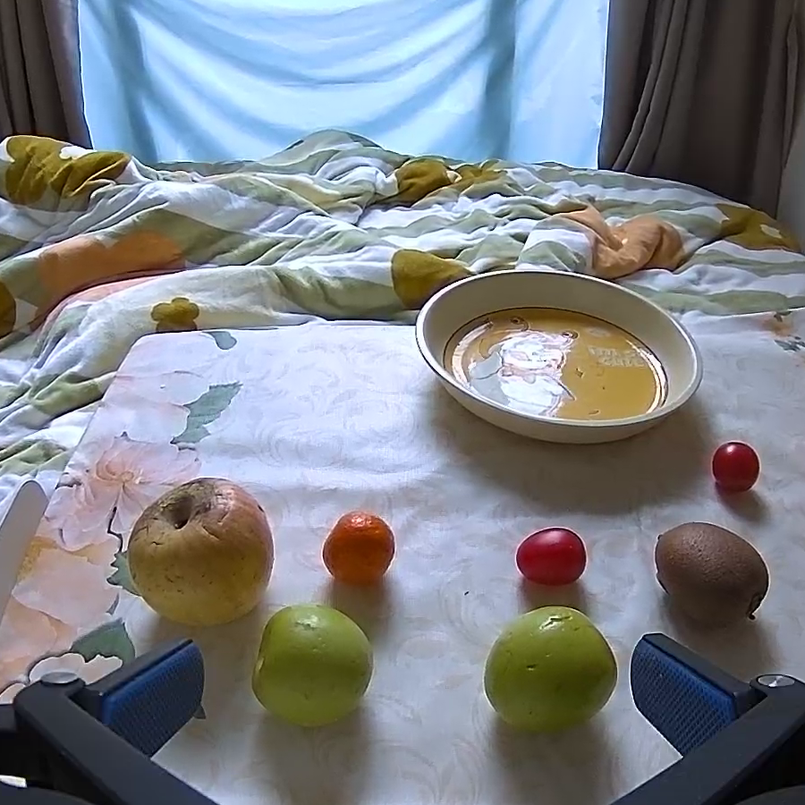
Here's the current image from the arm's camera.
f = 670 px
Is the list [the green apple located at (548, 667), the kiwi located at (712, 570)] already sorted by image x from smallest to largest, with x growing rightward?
Yes.

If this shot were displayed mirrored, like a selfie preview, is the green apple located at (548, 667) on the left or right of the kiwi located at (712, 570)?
Right.

